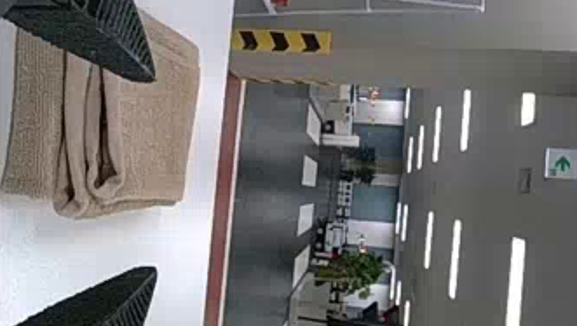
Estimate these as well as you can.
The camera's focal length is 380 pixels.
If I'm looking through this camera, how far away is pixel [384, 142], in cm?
~1347.7 cm
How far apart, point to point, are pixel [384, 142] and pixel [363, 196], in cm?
~209.5 cm
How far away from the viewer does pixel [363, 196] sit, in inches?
~540.1 in
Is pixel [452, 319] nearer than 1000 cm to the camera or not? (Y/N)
Y
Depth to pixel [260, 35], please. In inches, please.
~90.0 in
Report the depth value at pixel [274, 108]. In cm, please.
~447.7 cm
